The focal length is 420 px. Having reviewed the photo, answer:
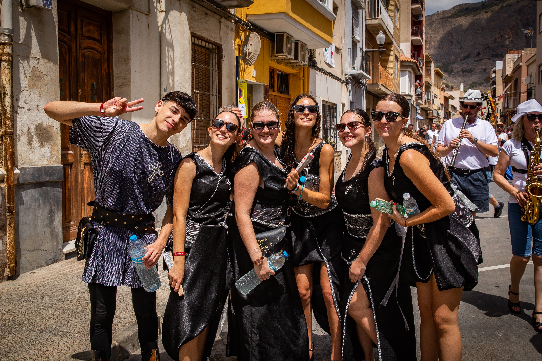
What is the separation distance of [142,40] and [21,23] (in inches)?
84.9

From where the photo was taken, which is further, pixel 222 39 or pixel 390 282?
pixel 222 39

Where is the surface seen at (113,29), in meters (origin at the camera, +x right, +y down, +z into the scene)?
(-2.40, -2.30, 6.31)

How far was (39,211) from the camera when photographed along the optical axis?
473 centimetres

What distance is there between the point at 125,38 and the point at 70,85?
1237 mm

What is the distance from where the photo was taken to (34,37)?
15.5 feet

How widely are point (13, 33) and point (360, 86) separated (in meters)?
18.3

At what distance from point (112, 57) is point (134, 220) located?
451 cm

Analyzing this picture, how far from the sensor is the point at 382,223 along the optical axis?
270 cm

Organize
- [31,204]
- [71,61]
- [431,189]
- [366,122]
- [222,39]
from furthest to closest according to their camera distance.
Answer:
1. [222,39]
2. [71,61]
3. [31,204]
4. [366,122]
5. [431,189]

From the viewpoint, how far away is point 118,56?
6.29m

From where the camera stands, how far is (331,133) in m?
17.1

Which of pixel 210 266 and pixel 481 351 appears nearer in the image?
pixel 210 266

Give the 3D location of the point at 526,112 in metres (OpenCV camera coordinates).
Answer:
(2.39, -0.64, 3.89)

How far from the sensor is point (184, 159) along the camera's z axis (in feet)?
8.71

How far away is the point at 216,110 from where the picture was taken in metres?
8.89

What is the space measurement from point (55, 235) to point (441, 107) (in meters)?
76.3

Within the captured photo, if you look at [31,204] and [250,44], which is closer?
[31,204]

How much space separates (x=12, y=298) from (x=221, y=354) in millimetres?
2230

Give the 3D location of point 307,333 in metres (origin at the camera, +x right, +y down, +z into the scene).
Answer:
(0.25, 1.07, 2.90)

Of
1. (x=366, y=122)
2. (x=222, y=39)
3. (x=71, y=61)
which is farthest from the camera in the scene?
(x=222, y=39)

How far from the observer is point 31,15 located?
4.66 metres

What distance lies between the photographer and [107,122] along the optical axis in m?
2.56
